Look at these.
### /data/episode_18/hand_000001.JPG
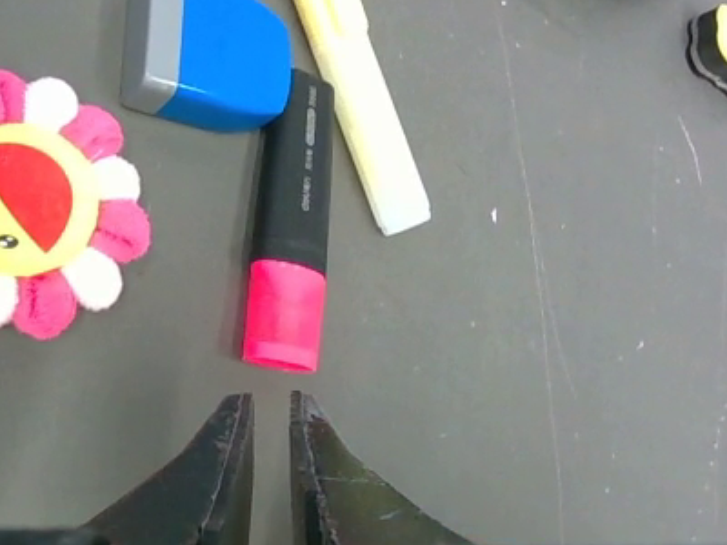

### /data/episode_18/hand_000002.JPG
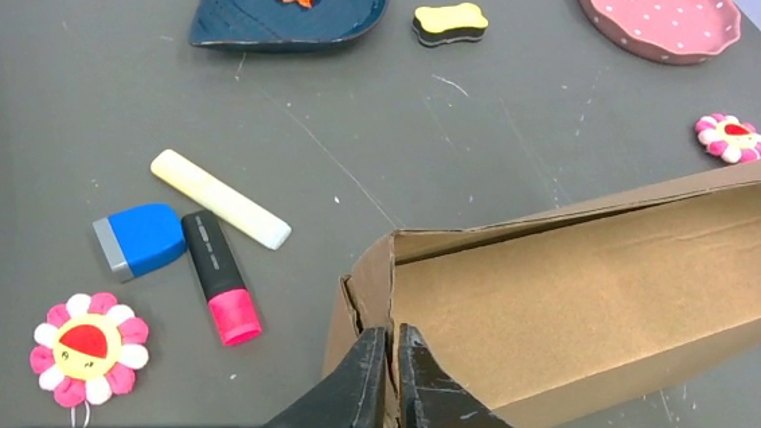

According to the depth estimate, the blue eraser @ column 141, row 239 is 35.6 cm from the camera.
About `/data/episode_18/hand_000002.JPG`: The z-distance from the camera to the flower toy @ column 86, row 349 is 31.8 cm.
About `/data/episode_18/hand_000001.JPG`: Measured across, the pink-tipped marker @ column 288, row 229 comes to 2.5 cm.
